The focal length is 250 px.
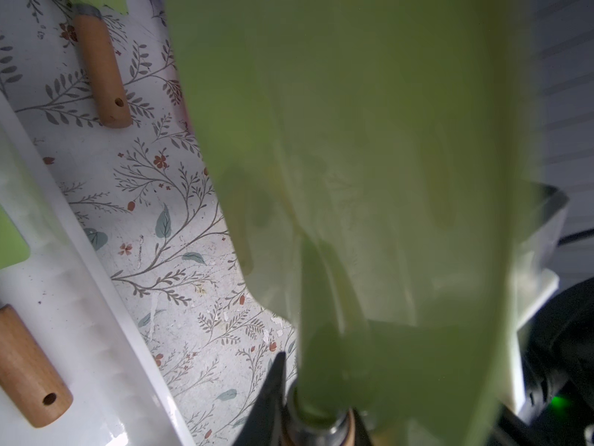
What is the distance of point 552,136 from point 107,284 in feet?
2.56

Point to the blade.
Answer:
[364, 155]

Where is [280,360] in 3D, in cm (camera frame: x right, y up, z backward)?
(-0.5, -4.0, -7.9)

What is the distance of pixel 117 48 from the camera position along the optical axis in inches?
9.83

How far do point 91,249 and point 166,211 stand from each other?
10.3 cm

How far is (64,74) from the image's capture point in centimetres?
22.2

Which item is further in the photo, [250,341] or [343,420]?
[250,341]

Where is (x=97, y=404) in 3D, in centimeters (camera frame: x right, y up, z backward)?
(-15.9, -13.6, -21.3)

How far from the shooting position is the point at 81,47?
21.9 centimetres

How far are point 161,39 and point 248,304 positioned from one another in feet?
0.97

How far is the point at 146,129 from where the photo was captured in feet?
0.85

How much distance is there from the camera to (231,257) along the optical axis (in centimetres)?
31.1

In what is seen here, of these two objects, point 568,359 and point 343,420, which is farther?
point 568,359

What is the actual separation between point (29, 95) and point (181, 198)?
126mm

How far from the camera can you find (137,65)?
260mm

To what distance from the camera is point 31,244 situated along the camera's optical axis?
0.20 metres

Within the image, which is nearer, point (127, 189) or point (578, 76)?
point (127, 189)

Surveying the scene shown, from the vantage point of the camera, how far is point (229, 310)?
0.30 meters
